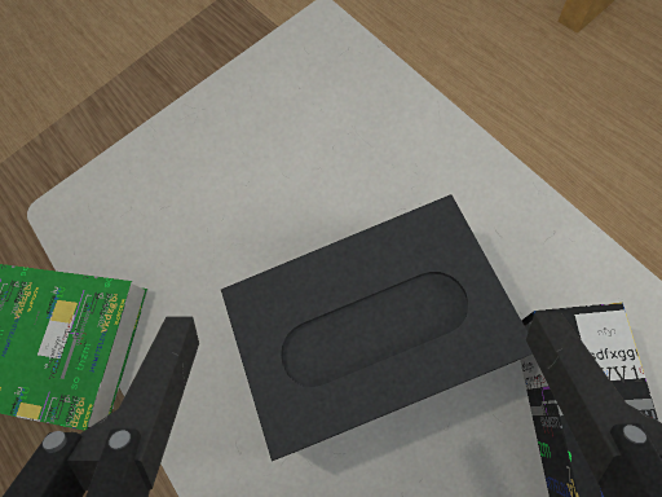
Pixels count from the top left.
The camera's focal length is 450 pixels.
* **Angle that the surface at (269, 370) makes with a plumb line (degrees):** 90
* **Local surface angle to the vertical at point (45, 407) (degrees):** 90
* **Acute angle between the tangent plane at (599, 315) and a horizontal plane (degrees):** 0
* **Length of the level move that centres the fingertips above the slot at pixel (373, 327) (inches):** 1.1
